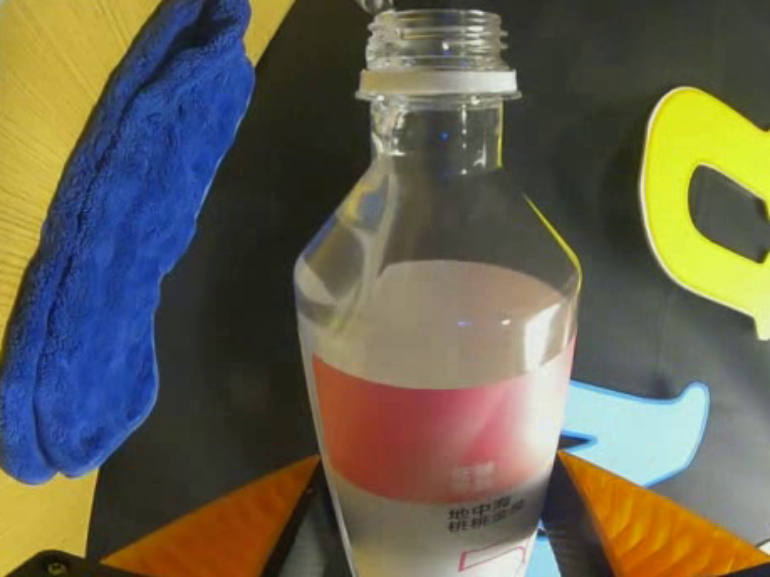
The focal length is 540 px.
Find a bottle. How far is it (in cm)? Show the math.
Position in the image: (435, 267)
Edge pixels: (299, 320), (574, 320)
Apparent span = 574 - 299 = 275 px
Real span ≈ 5.0 cm
Depth = focal length × real span / apparent span = 540 × 5.0 / 275 = 9.8 cm
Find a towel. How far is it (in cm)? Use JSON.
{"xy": [76, 363], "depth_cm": 23.8}
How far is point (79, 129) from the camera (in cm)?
23.2
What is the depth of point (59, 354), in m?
0.224
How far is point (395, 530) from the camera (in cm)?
10.1
